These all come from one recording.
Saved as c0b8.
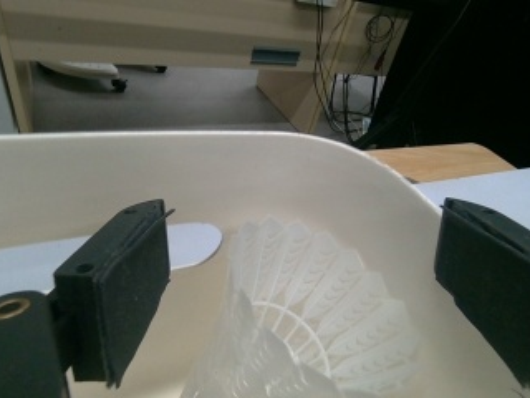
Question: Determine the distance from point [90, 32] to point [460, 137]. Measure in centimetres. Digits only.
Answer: 136.9

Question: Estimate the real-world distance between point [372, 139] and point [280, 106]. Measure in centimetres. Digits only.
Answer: 58.3

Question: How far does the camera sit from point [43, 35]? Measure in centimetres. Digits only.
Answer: 105.8

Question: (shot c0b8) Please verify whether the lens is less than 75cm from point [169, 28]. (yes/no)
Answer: No

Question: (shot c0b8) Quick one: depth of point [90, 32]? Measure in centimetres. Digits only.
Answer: 110.3

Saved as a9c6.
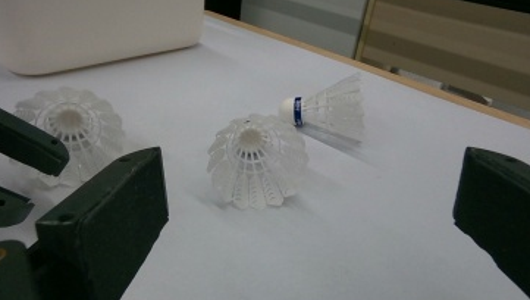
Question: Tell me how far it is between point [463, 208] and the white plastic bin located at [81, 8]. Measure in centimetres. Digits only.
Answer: 37.3

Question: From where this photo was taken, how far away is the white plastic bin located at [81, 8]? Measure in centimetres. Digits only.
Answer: 32.4

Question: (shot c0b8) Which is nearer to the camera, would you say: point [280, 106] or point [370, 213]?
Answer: point [370, 213]

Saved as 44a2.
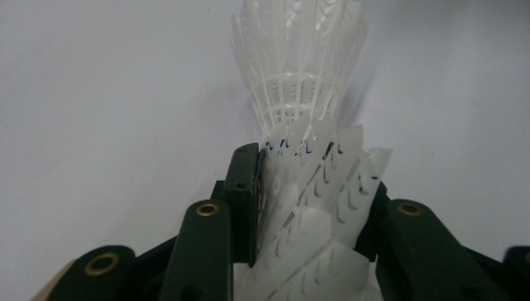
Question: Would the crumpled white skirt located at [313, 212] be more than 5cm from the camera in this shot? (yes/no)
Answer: Yes

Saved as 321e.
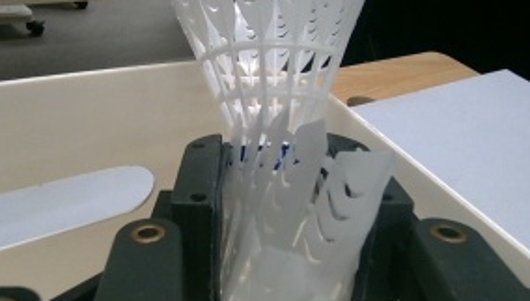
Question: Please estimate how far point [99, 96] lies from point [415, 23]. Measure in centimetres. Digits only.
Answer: 156.7

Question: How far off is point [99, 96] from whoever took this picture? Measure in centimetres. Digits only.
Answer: 11.7

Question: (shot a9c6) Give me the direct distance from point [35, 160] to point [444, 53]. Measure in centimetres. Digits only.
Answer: 147.5

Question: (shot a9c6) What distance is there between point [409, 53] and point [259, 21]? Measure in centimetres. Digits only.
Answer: 84.9

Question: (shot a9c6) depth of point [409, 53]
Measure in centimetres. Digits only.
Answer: 138.2

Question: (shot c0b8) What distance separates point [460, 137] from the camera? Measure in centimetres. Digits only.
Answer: 140.1

